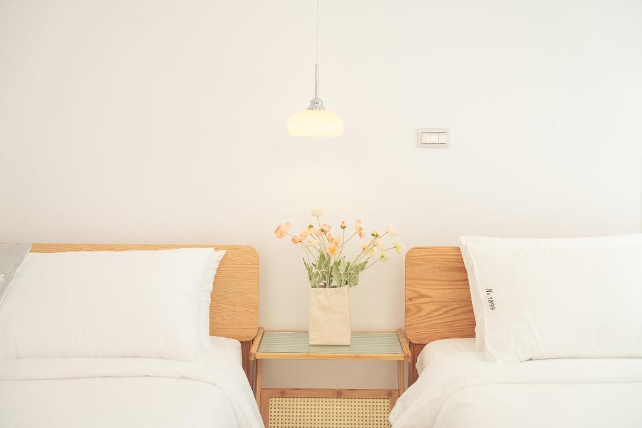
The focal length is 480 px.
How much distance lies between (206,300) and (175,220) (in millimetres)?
447

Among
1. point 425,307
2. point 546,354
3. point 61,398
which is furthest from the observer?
point 425,307

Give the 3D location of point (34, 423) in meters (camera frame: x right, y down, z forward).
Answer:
(-0.72, 0.52, 1.19)

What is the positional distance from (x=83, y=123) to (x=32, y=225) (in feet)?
1.74

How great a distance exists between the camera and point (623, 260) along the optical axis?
1.76 metres

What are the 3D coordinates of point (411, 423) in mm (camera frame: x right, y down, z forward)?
(305, 706, 1600)

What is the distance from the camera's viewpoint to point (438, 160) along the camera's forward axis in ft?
7.11

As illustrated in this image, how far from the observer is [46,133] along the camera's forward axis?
7.16 ft

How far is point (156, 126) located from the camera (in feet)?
7.14

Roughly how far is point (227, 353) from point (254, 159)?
2.83ft

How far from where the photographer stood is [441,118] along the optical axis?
216 centimetres

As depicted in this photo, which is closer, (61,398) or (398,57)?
(61,398)

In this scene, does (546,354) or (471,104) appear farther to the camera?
(471,104)

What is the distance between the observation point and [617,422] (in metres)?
1.23

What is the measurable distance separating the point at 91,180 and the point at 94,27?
2.30 feet

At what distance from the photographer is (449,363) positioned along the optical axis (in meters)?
1.68

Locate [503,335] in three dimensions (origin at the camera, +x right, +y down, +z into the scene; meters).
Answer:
(0.65, 0.43, 1.68)

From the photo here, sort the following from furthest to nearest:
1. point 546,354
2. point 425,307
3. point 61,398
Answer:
1. point 425,307
2. point 546,354
3. point 61,398

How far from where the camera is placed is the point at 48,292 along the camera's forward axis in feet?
5.61

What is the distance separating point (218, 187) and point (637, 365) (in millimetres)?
1740

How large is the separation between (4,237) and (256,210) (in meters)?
1.18

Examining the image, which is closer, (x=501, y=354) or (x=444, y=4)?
(x=501, y=354)

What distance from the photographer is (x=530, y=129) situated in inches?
85.4
